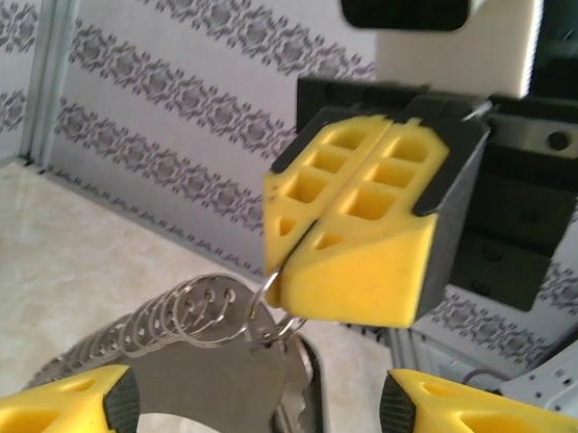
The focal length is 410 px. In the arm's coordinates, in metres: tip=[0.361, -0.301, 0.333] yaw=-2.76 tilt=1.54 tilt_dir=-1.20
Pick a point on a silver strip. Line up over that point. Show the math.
Silver strip: pixel (524, 133)
Going straight down, the gripper lands: below the picture
Error right in the picture ≈ 0.060 m
Error up in the picture ≈ 0.063 m
Picture right, in the arm's axes = (cos(yaw), sin(yaw)) = (cos(-2.76), sin(-2.76)) = (-0.928, -0.372)
Picture up, in the arm's axes = (-sin(yaw), cos(yaw)) = (0.372, -0.928)
Move = error right × picture right + error up × picture up = 0.060 × (-0.928, -0.372) + 0.063 × (0.372, -0.928) = (-0.032, -0.081) m
Target = tip + move = (0.361, -0.301) + (-0.032, -0.081) = (0.329, -0.382) m
Length of the move = √((-0.032)² + (-0.081)²) = 0.087 m
Lined up to begin with (within 0.02 m)? 0.087 ≥ 0.02, so no
